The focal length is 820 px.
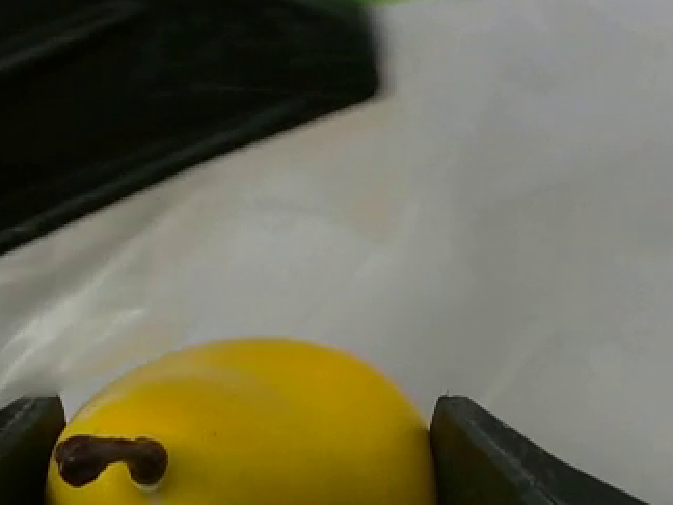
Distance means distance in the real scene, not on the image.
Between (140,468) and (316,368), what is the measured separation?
36 millimetres

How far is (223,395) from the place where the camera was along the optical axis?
119 millimetres

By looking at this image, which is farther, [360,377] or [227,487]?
[360,377]

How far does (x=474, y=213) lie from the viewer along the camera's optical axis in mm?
264

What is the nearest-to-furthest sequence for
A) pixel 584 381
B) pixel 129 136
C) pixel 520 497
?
pixel 520 497, pixel 129 136, pixel 584 381

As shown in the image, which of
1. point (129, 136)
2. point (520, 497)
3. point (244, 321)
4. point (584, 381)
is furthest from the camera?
point (244, 321)

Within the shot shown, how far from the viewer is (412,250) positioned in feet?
0.891

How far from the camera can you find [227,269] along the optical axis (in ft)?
1.004

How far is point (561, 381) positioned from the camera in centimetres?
24.6

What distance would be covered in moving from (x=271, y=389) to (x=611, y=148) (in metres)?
0.162

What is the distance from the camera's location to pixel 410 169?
27.6 centimetres

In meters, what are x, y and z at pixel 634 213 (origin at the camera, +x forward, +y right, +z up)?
(0.243, 0.084, 0.011)

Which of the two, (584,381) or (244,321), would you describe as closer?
(584,381)

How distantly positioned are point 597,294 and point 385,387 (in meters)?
0.125

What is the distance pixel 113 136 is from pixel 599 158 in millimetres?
171

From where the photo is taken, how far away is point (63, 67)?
11.2 centimetres

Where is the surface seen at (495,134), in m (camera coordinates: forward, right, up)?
(0.265, 0.049, 0.037)

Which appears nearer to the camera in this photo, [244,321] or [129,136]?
[129,136]

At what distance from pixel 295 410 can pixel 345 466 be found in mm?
11

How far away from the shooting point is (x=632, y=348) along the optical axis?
0.782 feet

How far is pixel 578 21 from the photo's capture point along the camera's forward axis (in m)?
0.259

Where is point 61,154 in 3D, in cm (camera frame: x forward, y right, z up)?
(11.8, -4.0, 1.4)

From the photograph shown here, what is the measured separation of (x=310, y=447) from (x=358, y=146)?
0.590 feet
